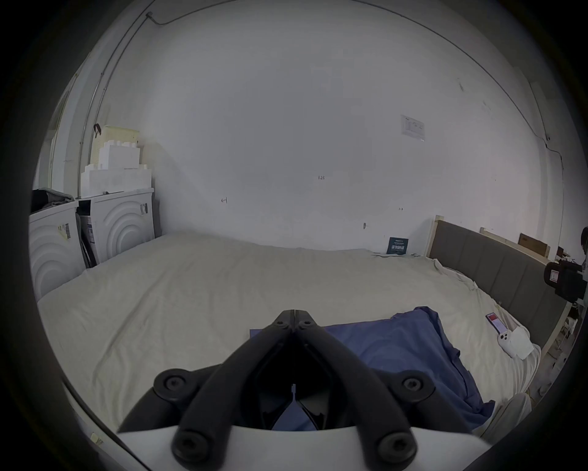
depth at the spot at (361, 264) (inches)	35.7
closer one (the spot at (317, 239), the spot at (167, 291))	spot at (167, 291)
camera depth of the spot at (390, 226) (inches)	44.2
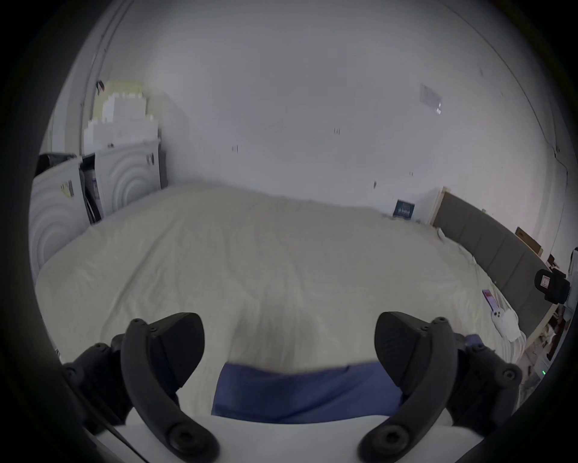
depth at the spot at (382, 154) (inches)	37.4
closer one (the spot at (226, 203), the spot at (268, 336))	spot at (268, 336)
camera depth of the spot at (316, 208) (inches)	36.9
